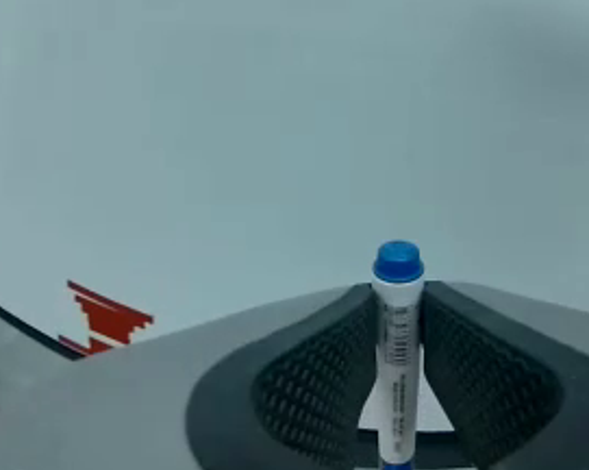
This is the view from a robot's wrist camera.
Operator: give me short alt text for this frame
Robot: Gripper fingers holding a blue-and-white marker above a pale surface.
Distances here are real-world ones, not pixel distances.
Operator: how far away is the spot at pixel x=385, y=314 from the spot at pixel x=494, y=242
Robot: 0.240 metres
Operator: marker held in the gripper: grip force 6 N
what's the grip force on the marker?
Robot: The grip force on the marker is 6 N.
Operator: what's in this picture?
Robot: A gripper with two dark textured fingers is holding a white marker with blue ends upright over a pale surface.
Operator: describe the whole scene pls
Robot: Two dark, textured gripper fingers are closed around a white marker with a blue top and printed text on its side. Behind them is a plain pale grey-blue surface. On the left there's a jagged red shape next to a dark curved line.
